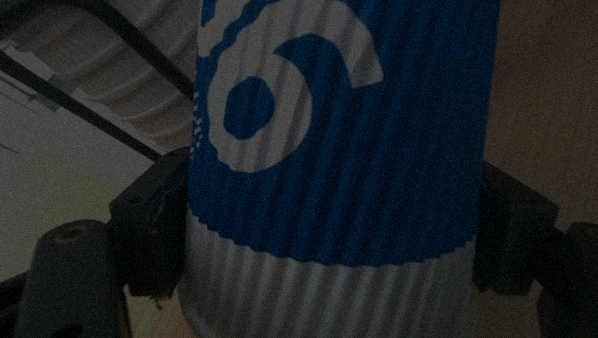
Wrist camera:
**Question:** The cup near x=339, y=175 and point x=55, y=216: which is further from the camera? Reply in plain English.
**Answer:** Measured from the camera, the farther of the cup near x=339, y=175 and point x=55, y=216 is point x=55, y=216.

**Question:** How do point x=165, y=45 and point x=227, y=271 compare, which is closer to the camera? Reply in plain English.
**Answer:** Comparing how far point x=165, y=45 and point x=227, y=271 are from the camera, the nearer is point x=227, y=271.

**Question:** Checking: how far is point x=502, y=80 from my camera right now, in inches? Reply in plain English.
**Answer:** The depth of point x=502, y=80 is 5.9in.

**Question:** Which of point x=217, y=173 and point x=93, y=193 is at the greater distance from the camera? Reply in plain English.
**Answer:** Of point x=217, y=173 and point x=93, y=193, the one sitting further away is point x=93, y=193.

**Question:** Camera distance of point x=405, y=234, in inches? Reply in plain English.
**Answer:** The picture puts point x=405, y=234 at a depth of 2.2in.

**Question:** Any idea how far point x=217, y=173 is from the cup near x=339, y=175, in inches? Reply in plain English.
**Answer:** The cup near x=339, y=175 lies at a distance from point x=217, y=173 of about 1.0in.

